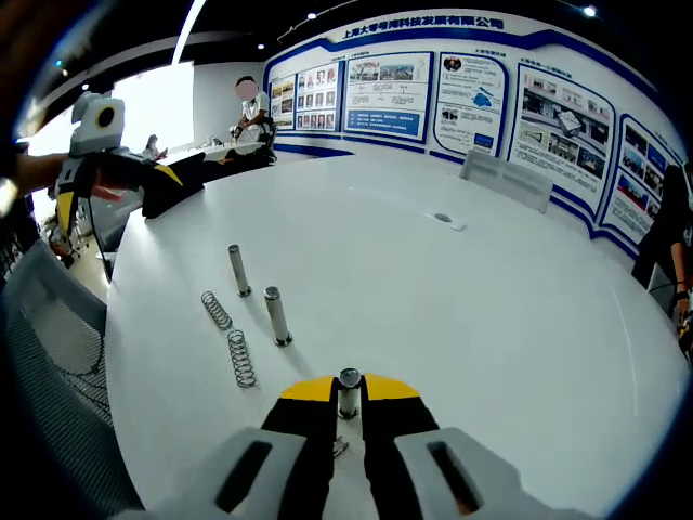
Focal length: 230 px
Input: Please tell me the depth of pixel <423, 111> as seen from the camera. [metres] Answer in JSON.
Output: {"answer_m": 1.78}
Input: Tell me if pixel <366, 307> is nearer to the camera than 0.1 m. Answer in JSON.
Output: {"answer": false}
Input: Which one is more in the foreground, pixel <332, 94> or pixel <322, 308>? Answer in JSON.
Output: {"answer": "pixel <322, 308>"}
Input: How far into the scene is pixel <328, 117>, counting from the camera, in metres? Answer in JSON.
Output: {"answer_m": 2.65}
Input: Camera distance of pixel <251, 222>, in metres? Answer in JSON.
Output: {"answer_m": 0.38}
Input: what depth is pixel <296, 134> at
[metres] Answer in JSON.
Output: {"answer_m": 3.28}
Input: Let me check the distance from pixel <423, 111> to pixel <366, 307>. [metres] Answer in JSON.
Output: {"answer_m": 2.33}
